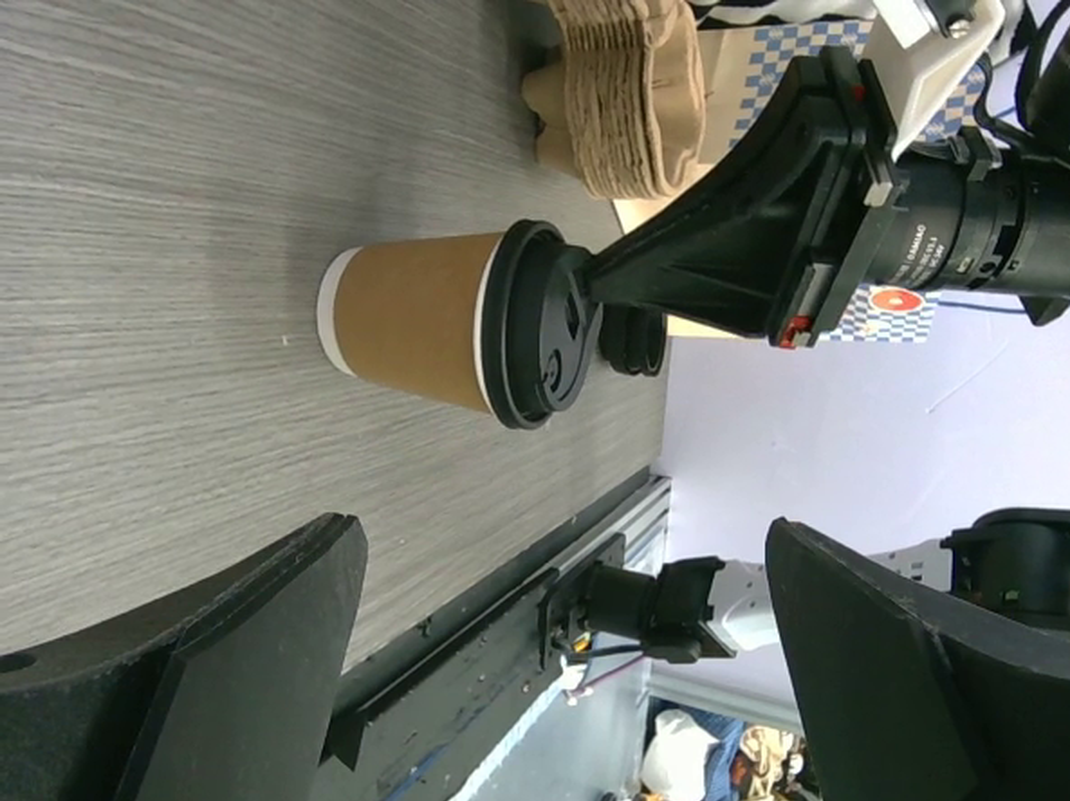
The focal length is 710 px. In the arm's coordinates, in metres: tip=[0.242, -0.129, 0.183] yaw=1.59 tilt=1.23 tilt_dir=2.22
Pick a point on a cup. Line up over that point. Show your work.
Cup: pixel (482, 323)
Spot straight below the gripper: (44, 433)
Offset right in the picture ≈ 0.103 m
Offset up in the picture ≈ 0.025 m
Picture right, in the arm's axes = (cos(yaw), sin(yaw)) = (cos(1.59), sin(1.59)) = (-0.019, 1.000)
Picture up, in the arm's axes = (-sin(yaw), cos(yaw)) = (-1.000, -0.019)
Move = offset right · picture right + offset up · picture up = 0.103 · (-0.019, 1.000) + 0.025 · (-1.000, -0.019) = (-0.027, 0.103) m
New position = tip + move = (0.242, -0.129) + (-0.027, 0.103) = (0.215, -0.026) m
Length of the move = √((-0.027)² + 0.103²) = 0.106 m
Lined up before the move (within 0.02 m)? 0.106 ≥ 0.02, so no
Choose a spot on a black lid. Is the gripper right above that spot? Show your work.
Black lid: pixel (538, 316)
Spot straight below the gripper: (44, 433)
Offset right in the picture ≈ 0.121 m
Offset up in the picture ≈ 0.027 m
Picture right, in the arm's axes = (cos(yaw), sin(yaw)) = (cos(1.59), sin(1.59)) = (-0.019, 1.000)
Picture up, in the arm's axes = (-sin(yaw), cos(yaw)) = (-1.000, -0.019)
Move = offset right · picture right + offset up · picture up = 0.121 · (-0.019, 1.000) + 0.027 · (-1.000, -0.019) = (-0.029, 0.120) m
New position = tip + move = (0.242, -0.129) + (-0.029, 0.120) = (0.213, -0.009) m
Length of the move = √((-0.029)² + 0.120²) = 0.123 m
Lined up (within 0.02 m)? 0.123 ≥ 0.02, so no
